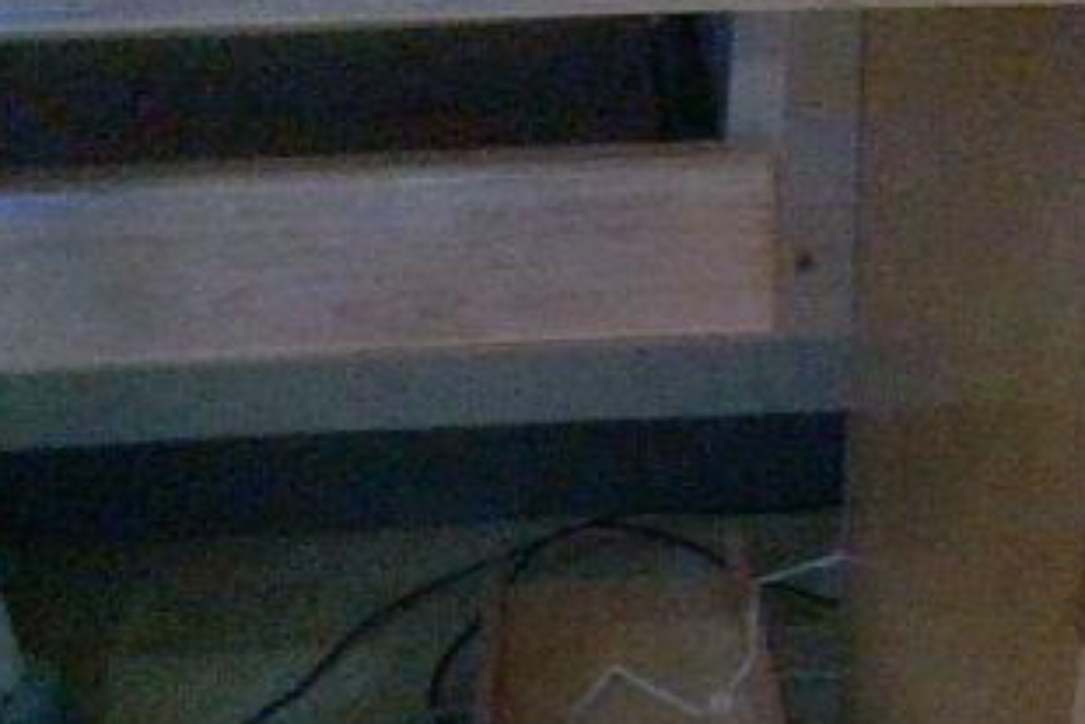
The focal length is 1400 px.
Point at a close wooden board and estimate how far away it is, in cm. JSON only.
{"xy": [593, 243], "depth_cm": 34.6}
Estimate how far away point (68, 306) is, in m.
0.340
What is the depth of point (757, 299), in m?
0.361
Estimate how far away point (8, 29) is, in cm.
31.8
